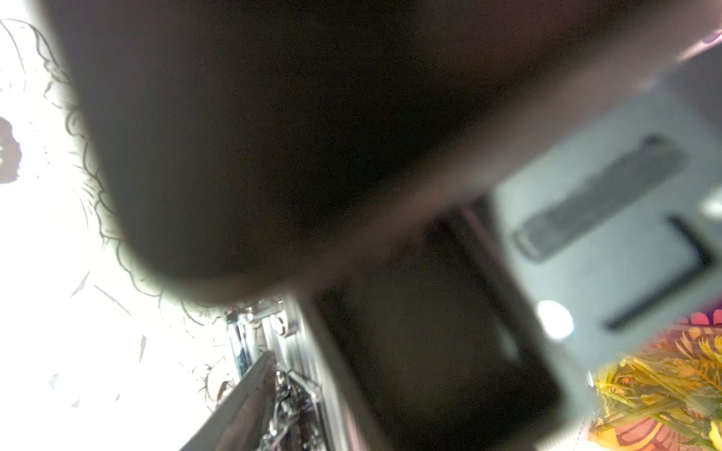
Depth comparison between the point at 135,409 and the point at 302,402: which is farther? the point at 135,409
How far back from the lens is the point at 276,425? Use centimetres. 8.2 centimetres
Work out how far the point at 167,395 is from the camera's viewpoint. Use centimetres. 9.9 centimetres
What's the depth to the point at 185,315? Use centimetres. 10.5 centimetres
